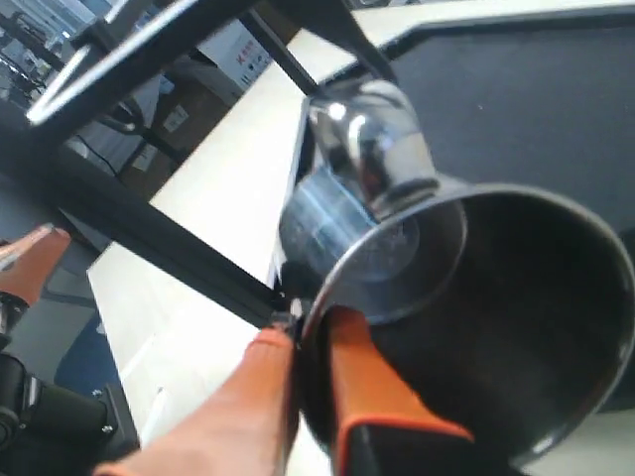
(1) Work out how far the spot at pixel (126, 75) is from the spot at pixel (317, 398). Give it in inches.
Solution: 4.2 in
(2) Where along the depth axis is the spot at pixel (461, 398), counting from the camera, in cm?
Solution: 14.3 cm
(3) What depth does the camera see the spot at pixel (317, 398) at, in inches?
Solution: 4.2 in
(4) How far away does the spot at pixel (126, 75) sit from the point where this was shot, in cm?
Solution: 14.7 cm
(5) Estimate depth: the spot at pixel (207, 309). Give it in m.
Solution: 0.637 m
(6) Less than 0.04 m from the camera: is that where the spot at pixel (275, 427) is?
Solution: Nope
